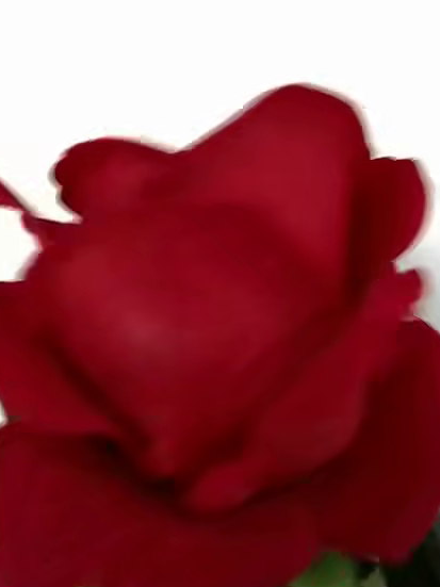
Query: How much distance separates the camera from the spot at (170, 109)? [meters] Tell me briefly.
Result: Maybe 0.131m.
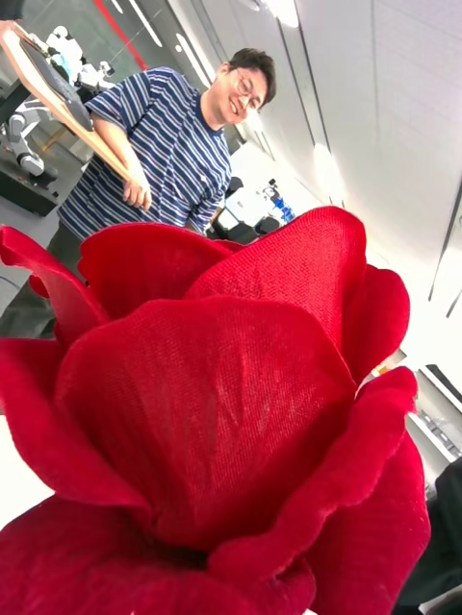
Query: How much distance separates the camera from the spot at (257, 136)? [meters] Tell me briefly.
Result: Maybe 5.989m.
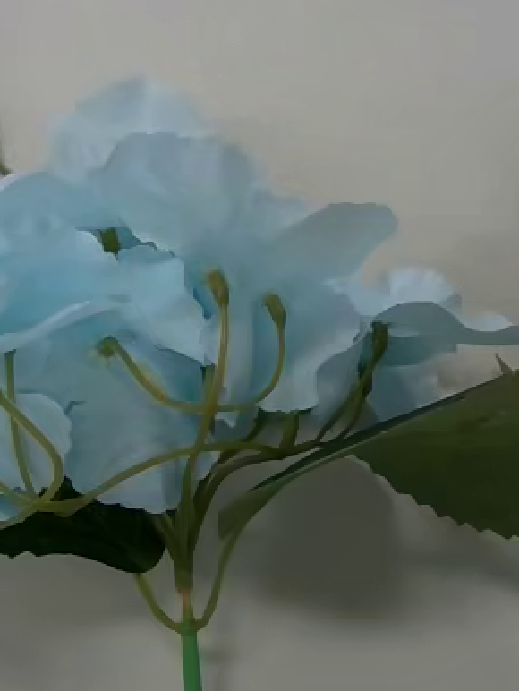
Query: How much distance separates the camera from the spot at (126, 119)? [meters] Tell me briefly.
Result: Maybe 0.167m.
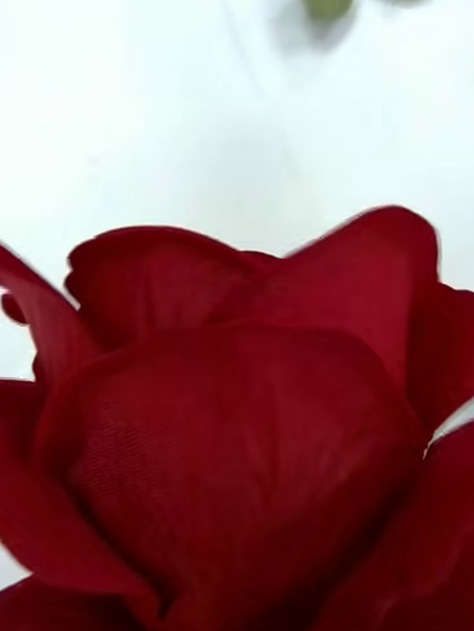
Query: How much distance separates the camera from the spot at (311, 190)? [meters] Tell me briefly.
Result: Maybe 0.246m.
